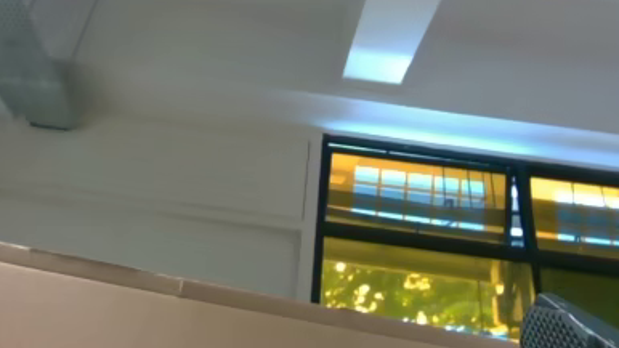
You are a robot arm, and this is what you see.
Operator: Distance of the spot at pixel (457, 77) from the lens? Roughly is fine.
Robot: 253 centimeters
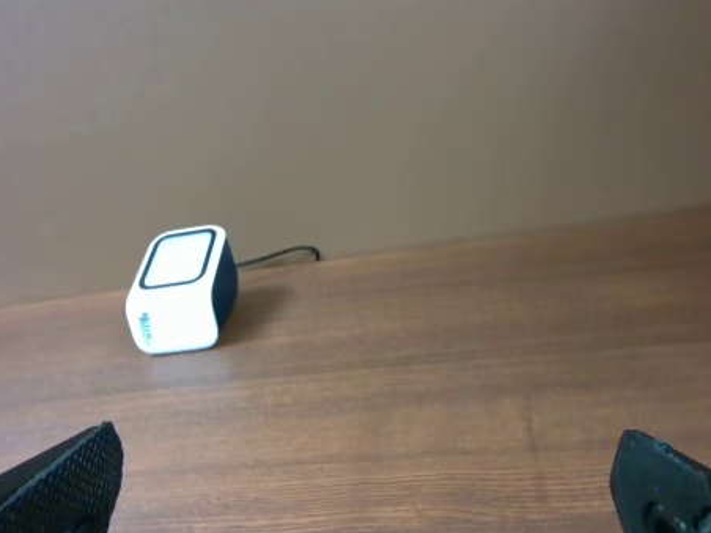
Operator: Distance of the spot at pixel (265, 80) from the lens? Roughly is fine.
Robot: 56 centimeters
